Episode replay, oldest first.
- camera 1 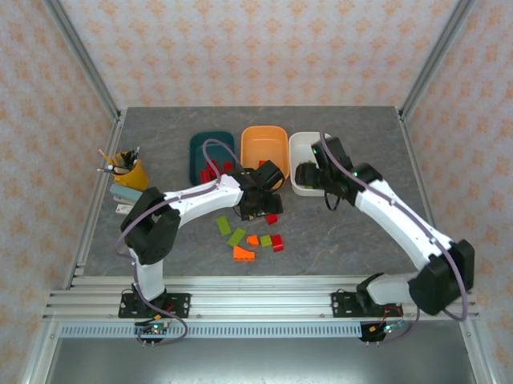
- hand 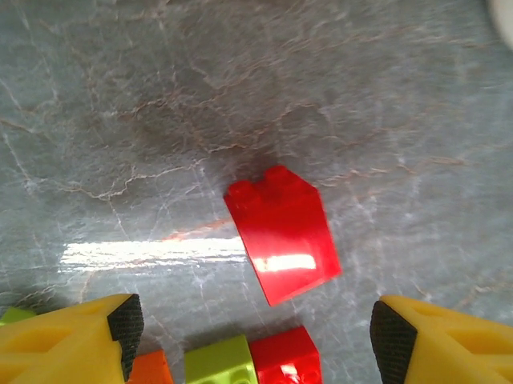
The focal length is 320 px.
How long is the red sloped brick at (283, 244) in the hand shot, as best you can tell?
The longest visible dimension of the red sloped brick at (283, 244) in the hand shot is 4.7 centimeters.
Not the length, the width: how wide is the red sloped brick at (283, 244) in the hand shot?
Width-wise, the red sloped brick at (283, 244) in the hand shot comes in at 3.1 centimeters.
